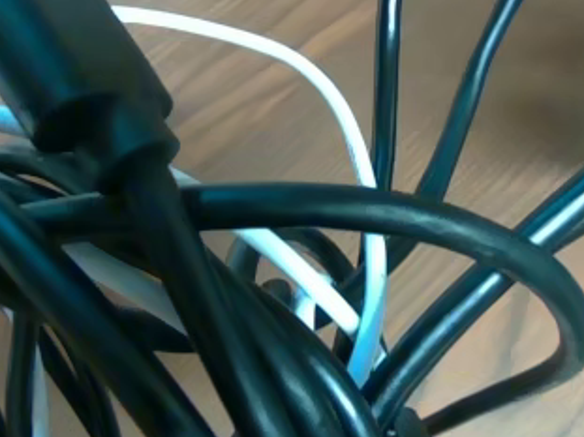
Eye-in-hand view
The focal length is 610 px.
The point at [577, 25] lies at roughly 429mm from the camera.
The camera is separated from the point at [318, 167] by 384mm.
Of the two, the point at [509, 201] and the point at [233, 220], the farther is the point at [509, 201].
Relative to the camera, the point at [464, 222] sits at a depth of 81mm.
